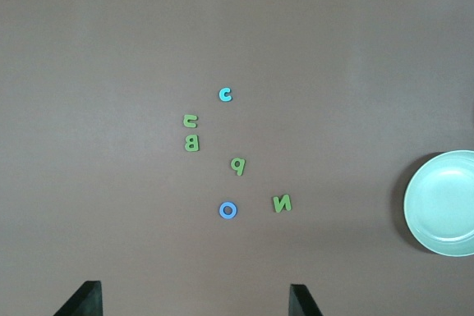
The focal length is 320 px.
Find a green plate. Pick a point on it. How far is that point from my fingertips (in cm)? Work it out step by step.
Where the fingertips would meet: at (196, 299), depth ≈ 16.4 cm
Green plate: at (440, 194), depth ≈ 60.1 cm
Forward = object depth - fingertip depth = 60.1 - 16.4 = 43.7 cm
Right of the fingertips ≈ 43.8 cm
Down from the fingertips ≈ -3.4 cm
Distance = sqrt(forward^2 + right^2 + down^2) = sqrt(43.7^2 + 43.8^2 + (-3.4)^2) = 62.0 cm
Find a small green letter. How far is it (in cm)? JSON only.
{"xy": [283, 203], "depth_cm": 61.8}
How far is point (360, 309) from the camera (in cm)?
63.0
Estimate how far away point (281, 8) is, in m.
0.591
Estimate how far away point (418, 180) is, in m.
0.595
